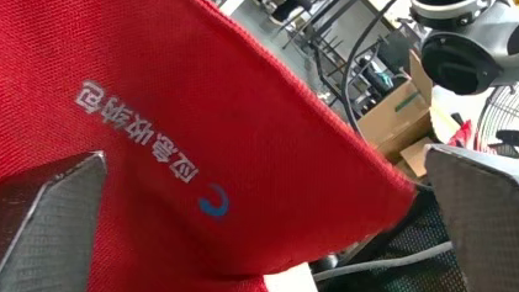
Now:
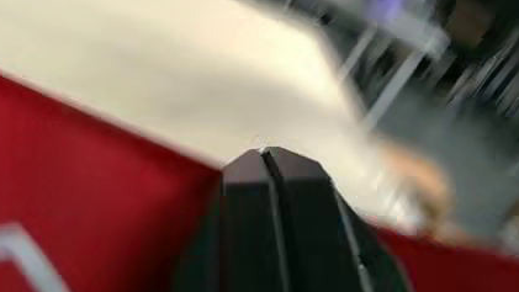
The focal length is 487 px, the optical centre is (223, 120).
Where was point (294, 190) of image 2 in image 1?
on the gripper
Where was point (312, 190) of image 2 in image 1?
on the gripper
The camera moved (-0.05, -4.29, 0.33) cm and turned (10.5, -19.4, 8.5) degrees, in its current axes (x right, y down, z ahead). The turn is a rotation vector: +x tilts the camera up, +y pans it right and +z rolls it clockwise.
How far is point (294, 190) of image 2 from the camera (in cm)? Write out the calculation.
Match in image 1: it moves with the camera, so can't triangulate
Estimated depth ≈ 7.1 cm
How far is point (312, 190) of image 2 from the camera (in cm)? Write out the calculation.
Match in image 1: it moves with the camera, so can't triangulate
Estimated depth ≈ 7.2 cm
